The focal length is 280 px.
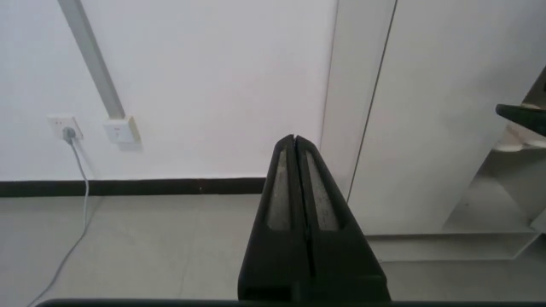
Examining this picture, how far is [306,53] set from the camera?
0.711 m

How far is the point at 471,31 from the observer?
0.406m

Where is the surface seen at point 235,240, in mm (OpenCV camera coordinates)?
(-105, 264, 871)

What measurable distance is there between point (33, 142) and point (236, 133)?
632 mm

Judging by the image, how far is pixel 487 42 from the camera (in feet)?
1.367

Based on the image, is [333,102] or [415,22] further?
[333,102]

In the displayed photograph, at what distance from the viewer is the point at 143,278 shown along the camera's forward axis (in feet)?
2.581

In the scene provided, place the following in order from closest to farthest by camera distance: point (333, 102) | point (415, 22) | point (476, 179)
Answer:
point (415, 22)
point (333, 102)
point (476, 179)

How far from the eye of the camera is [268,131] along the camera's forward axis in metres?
0.850

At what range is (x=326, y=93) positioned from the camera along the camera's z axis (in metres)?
0.776

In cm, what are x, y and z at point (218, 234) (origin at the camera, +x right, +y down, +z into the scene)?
(-16.2, 24.6, 88.6)

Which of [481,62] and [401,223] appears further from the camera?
[401,223]

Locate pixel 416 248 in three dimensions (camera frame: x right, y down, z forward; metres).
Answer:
(0.465, 0.286, 0.852)

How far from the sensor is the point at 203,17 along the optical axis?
66.1 centimetres

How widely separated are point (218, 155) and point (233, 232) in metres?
0.254

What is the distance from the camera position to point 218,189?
38.18 inches

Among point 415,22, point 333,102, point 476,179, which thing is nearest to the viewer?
point 415,22

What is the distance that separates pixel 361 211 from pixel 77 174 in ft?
3.002

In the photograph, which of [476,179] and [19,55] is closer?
[19,55]

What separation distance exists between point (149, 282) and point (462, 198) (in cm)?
94.5

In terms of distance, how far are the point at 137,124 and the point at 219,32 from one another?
37.0 cm

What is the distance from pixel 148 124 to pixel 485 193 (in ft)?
3.399

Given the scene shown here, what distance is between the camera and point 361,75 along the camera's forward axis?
0.497m
